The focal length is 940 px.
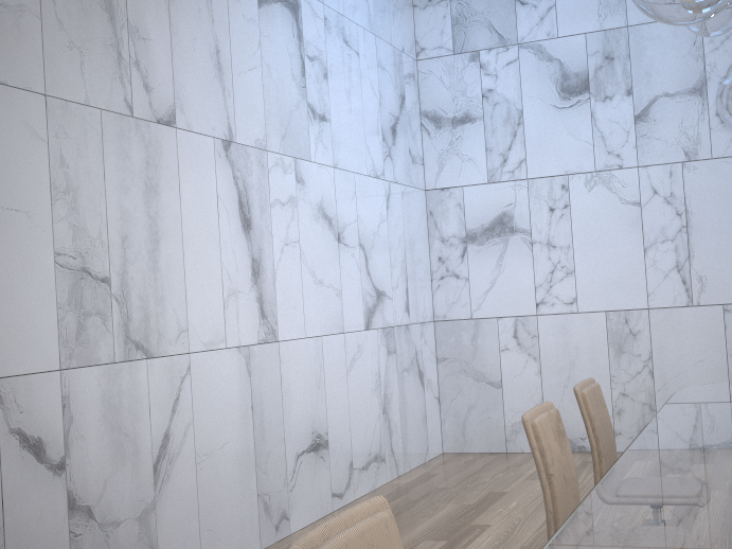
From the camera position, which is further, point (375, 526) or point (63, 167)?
point (63, 167)

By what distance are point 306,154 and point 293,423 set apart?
1897mm

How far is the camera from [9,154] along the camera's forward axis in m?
4.14

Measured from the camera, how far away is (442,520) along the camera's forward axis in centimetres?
617

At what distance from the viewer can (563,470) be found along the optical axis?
3.72 m

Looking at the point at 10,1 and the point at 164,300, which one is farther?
the point at 164,300

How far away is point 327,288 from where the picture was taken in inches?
271

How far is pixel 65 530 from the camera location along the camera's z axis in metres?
4.28

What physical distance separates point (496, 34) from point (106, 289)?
17.2 ft

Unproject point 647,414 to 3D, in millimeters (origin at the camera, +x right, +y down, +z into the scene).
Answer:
(2467, 1230, 8099)

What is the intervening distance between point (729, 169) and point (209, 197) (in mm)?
4633

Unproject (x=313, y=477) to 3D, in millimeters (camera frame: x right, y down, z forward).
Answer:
(-359, 1385, 6452)

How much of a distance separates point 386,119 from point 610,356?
2.88 m

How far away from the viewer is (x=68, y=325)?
4394mm

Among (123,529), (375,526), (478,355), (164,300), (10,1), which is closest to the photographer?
(375,526)

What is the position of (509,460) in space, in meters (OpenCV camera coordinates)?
(1.26, 1.64, 8.21)

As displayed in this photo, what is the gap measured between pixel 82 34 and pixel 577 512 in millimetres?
3358

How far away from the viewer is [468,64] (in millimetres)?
8768

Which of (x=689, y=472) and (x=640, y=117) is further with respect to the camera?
(x=640, y=117)

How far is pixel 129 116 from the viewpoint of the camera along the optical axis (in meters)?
4.92

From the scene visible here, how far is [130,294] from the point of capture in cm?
482

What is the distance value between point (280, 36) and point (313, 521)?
332cm

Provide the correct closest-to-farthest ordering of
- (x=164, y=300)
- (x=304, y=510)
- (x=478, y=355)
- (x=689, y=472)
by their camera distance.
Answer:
(x=689, y=472)
(x=164, y=300)
(x=304, y=510)
(x=478, y=355)
